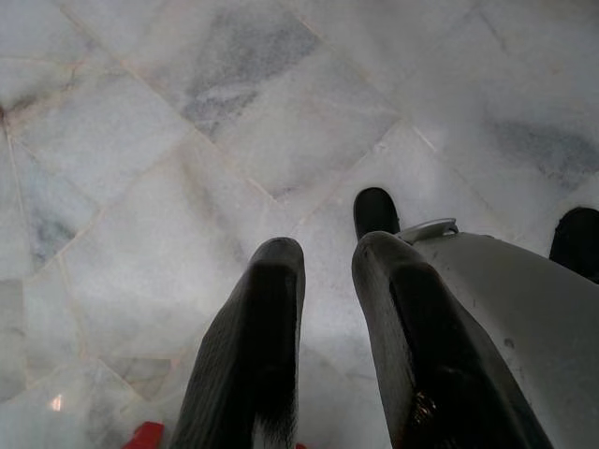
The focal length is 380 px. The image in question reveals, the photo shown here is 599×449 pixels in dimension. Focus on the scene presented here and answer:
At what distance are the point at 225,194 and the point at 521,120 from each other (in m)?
0.517

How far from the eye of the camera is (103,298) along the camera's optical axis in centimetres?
73.0

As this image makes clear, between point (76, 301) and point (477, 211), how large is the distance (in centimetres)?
76.3

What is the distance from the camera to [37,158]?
71.8 cm

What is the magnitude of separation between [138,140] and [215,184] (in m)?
0.166

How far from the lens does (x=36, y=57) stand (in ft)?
2.294

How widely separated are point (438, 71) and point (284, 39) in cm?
26.4

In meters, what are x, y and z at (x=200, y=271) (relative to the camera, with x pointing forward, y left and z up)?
(0.705, 0.189, -0.092)

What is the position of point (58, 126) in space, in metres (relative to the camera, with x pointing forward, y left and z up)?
(0.707, 0.457, 0.178)

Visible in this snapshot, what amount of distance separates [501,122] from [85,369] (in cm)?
89.3

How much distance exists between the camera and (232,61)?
2.174 ft

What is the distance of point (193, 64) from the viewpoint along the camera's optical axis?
67.0 centimetres

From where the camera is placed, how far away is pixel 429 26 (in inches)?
24.57

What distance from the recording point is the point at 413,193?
0.654m

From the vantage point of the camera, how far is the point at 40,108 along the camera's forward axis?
0.708 m

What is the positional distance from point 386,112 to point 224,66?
0.959 ft

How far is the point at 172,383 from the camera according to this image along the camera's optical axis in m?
0.730

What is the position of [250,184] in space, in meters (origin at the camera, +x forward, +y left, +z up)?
(0.681, 0.093, 0.067)
